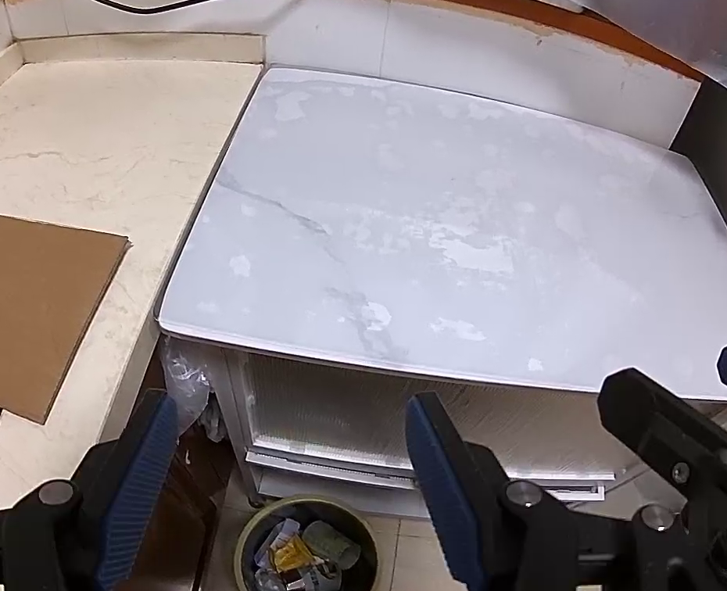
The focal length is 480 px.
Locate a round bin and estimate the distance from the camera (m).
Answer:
(246, 539), 0.721 m

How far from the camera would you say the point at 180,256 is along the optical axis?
1.288 ft

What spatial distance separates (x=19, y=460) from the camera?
0.860ft

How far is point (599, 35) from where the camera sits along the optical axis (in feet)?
1.657

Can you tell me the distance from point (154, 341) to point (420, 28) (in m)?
0.483

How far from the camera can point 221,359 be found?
0.419 meters

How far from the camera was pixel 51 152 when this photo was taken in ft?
1.472

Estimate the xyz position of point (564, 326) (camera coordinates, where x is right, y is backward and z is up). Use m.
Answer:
(0.184, -0.409, -0.029)

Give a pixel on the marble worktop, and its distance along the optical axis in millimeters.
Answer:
[462,224], 461 millimeters

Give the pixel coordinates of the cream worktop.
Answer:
(55, 137)

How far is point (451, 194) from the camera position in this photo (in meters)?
0.485

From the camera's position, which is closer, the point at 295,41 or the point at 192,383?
the point at 192,383

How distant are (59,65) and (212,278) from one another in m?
0.511

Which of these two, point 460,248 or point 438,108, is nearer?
point 460,248

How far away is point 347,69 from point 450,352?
42.0 centimetres

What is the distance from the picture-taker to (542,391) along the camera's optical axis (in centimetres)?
37.8

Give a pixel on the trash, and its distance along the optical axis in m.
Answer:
(303,560), 0.821 m

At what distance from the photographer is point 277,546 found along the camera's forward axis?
0.822 meters

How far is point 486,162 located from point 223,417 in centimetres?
41.8

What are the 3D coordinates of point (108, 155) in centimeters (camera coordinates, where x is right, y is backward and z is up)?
(-27.5, -45.3, 15.2)

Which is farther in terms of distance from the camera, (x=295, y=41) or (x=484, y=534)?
(x=295, y=41)
